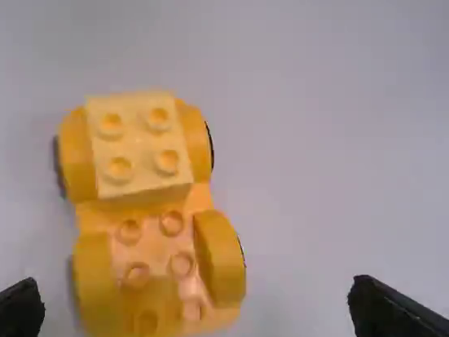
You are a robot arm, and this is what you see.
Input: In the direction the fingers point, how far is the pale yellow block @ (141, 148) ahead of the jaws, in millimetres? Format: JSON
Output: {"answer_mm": 30}
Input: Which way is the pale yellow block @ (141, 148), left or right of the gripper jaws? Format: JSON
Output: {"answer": "left"}
